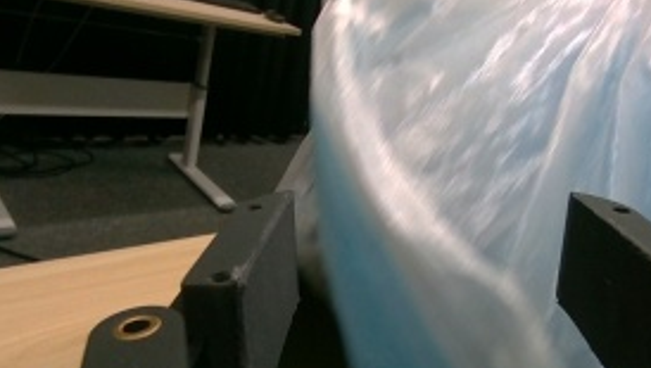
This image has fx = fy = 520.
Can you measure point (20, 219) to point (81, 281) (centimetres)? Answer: Around 150.2 cm
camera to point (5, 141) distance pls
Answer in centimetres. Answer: Around 222.3 cm
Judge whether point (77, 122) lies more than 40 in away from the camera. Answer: Yes
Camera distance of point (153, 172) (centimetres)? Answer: Around 230.6 cm
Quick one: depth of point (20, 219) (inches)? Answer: Around 69.9 in
